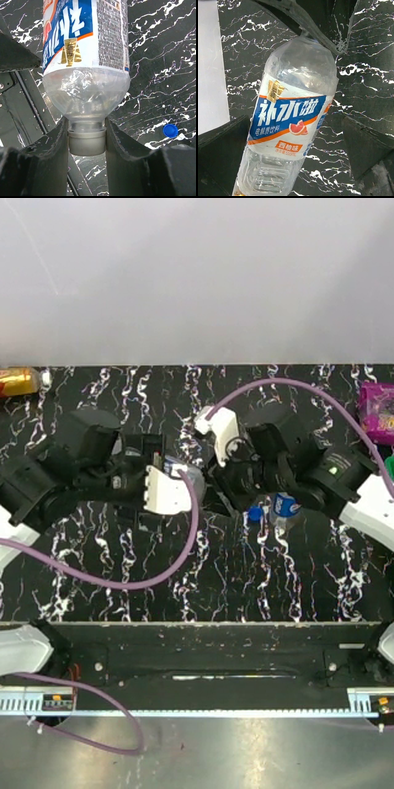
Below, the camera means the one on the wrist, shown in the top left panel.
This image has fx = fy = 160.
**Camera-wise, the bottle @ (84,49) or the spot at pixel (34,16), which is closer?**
The bottle @ (84,49).

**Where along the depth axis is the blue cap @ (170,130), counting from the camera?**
0.375m.

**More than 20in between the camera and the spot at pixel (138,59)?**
No.

